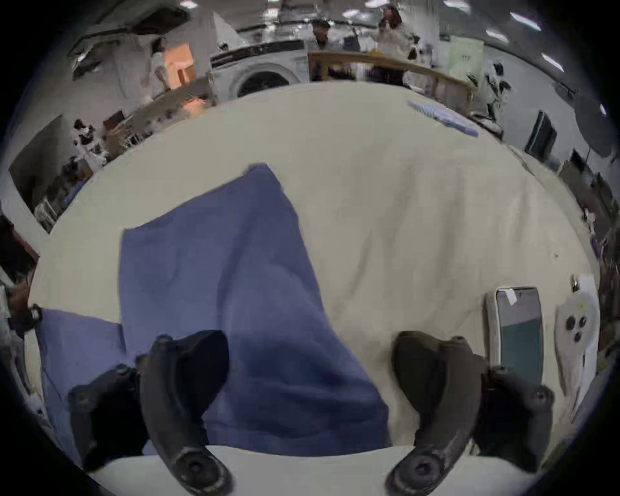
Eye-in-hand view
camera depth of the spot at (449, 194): 0.140 m.
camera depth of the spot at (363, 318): 0.093 m.
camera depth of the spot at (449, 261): 0.106 m.
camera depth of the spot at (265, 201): 0.140 m.
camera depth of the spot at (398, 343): 0.086 m.
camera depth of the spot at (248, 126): 0.245 m.
